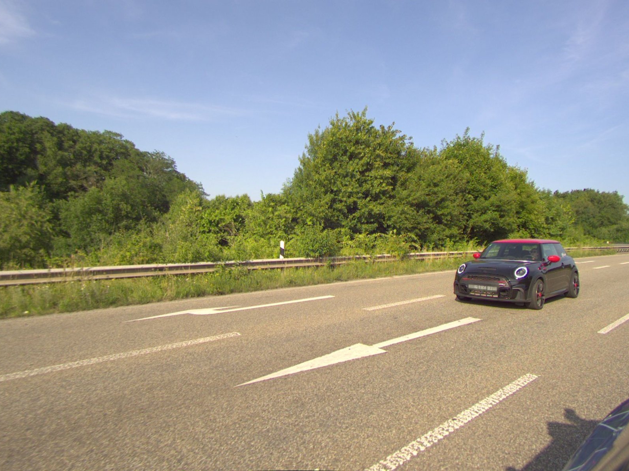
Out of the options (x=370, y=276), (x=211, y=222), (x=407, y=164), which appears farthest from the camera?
(x=407, y=164)

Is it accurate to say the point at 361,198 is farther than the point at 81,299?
Yes

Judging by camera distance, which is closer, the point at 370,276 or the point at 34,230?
the point at 370,276

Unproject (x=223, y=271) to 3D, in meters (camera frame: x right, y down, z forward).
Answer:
(-2.49, 0.95, 10.52)

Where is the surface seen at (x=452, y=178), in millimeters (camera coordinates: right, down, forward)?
(8947, -3582, 25745)

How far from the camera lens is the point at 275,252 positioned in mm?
13376

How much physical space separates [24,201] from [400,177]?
38750 mm

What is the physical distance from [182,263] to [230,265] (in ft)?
5.10

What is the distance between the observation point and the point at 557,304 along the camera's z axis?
870cm

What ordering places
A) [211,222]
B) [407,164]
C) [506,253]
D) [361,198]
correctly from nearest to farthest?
[506,253], [211,222], [361,198], [407,164]

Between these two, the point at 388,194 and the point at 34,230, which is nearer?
the point at 388,194

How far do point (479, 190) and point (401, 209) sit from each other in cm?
936

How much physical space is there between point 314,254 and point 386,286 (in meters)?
2.84

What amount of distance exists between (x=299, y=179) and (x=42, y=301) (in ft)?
51.2

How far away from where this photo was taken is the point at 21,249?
38.4 metres

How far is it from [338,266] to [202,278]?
5.31 metres

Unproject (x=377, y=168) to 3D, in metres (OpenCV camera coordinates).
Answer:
(3.38, -3.50, 21.14)

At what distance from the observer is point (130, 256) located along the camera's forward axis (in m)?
11.5

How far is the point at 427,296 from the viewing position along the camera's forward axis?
9.56m

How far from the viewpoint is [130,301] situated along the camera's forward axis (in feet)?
27.3

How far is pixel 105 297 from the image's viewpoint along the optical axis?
8.03 m

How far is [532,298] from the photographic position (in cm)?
807

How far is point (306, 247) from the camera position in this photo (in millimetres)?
12978
